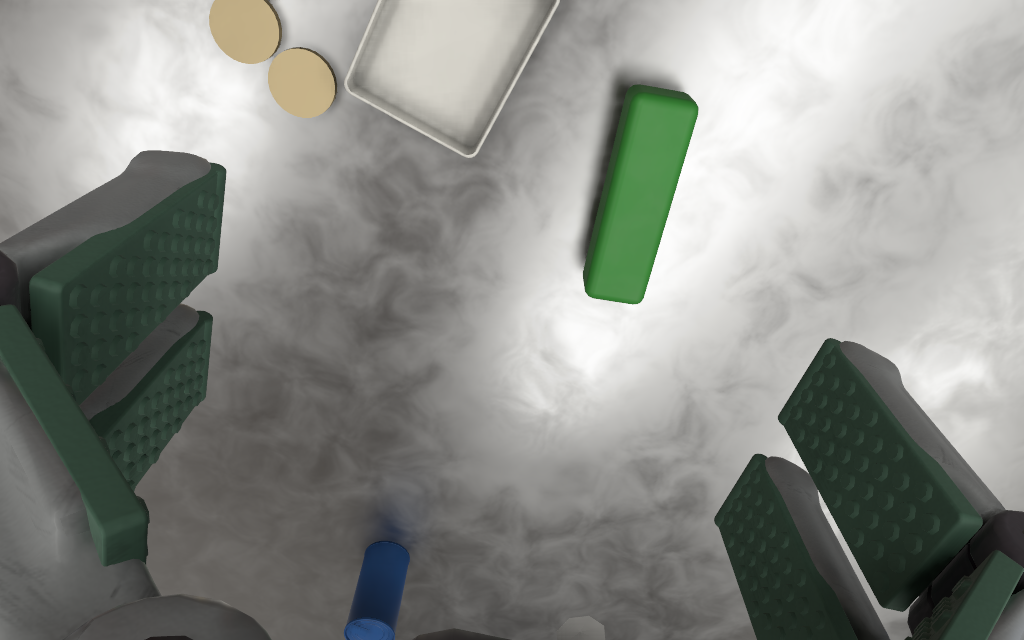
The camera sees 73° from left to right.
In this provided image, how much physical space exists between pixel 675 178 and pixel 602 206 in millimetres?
72

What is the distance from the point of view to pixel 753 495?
0.140 m

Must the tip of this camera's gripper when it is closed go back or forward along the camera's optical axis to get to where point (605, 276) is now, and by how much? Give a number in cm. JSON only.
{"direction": "forward", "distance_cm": 52.1}

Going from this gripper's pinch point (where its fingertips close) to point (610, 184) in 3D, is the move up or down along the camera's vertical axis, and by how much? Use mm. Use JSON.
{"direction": "up", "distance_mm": 131}

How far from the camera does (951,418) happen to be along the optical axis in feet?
2.601

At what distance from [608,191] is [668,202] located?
0.055 meters

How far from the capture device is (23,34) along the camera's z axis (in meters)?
0.608

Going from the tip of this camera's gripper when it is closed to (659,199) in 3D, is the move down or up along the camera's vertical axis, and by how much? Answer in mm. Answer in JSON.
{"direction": "up", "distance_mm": 117}

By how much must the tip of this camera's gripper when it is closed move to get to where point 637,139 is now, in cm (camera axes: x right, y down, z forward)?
(10.9, -16.4, 45.5)

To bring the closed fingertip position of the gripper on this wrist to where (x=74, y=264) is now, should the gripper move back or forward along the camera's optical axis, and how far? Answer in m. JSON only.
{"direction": "back", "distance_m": 0.055}

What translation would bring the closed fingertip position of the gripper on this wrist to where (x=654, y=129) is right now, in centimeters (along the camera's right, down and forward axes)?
(12.3, -17.2, 45.1)

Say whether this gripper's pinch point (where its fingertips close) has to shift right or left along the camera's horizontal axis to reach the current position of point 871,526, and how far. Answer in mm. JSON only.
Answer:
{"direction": "right", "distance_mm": 57}

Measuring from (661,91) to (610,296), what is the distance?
0.193m

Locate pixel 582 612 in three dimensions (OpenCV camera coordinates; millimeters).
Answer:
(101, 417, 980)

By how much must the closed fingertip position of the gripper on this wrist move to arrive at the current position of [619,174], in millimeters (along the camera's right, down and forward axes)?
(97, -138, 473)

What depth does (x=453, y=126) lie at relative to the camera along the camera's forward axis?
2.087ft

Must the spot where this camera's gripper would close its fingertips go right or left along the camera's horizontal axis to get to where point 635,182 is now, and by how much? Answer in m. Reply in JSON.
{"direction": "right", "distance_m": 0.111}

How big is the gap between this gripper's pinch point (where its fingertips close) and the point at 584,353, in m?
0.631

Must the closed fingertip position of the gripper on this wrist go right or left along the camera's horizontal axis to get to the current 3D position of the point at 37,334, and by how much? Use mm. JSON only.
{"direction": "left", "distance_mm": 54}

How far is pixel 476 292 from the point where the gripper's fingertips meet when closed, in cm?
59.2
